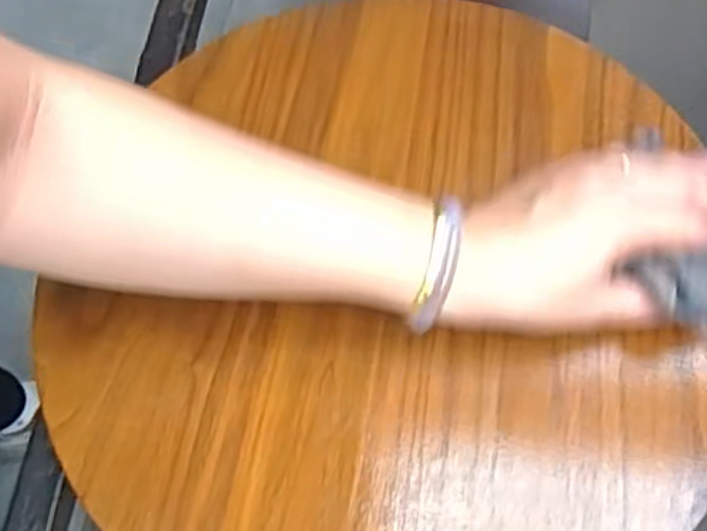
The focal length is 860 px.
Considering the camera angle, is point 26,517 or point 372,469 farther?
point 26,517

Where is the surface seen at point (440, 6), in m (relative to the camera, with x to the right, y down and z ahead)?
(0.058, -0.172, 0.584)

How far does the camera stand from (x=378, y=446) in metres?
0.462

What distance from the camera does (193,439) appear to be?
469 mm

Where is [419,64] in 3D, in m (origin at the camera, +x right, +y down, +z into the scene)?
(0.043, -0.129, 0.561)

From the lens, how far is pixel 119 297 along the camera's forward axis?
1.660 feet

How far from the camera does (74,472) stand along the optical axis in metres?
0.467

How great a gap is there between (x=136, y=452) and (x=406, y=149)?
0.803 feet

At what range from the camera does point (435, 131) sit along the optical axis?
1.817 feet

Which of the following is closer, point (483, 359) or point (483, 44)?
point (483, 359)

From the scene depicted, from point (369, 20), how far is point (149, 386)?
0.271 m

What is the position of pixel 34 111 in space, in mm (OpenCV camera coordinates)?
(-132, -63, 365)

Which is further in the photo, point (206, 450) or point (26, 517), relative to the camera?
point (26, 517)

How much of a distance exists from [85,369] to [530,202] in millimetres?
264

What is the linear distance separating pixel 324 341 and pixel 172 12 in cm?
38.1

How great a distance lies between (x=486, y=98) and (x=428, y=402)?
0.678 ft

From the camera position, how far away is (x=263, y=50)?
558 mm

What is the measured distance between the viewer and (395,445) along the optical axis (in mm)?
462

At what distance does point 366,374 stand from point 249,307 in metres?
0.080

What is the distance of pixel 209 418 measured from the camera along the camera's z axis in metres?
0.473

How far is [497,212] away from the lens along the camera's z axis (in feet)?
1.480
